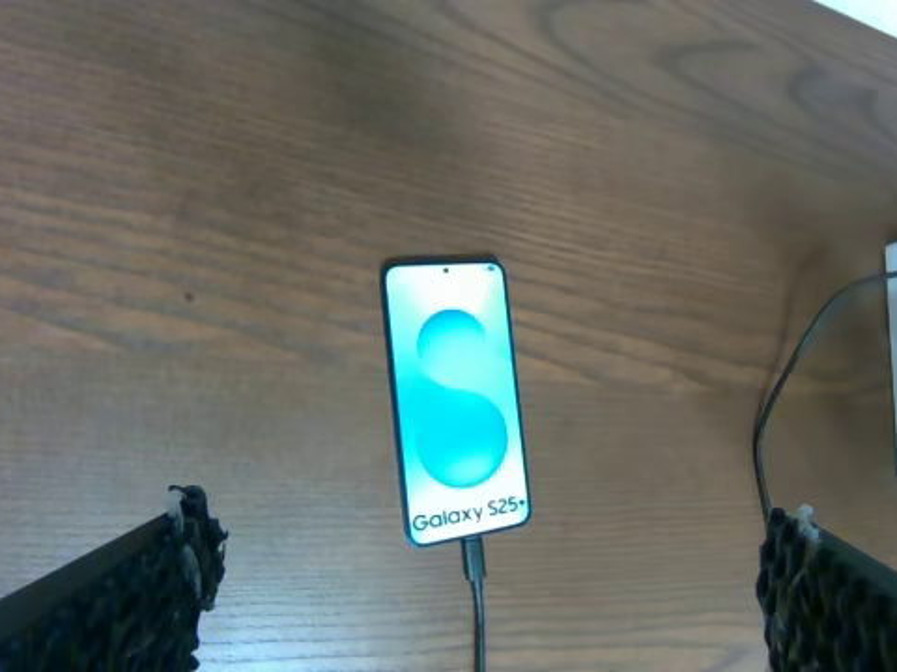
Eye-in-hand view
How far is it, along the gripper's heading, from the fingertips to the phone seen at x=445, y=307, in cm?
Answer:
24.9 cm
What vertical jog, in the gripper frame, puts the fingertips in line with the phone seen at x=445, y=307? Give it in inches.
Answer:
down by 2.6 in
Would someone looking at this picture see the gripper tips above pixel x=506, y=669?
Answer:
yes
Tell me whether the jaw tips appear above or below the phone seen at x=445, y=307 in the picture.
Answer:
below
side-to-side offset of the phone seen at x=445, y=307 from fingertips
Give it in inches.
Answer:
left by 1.1 in
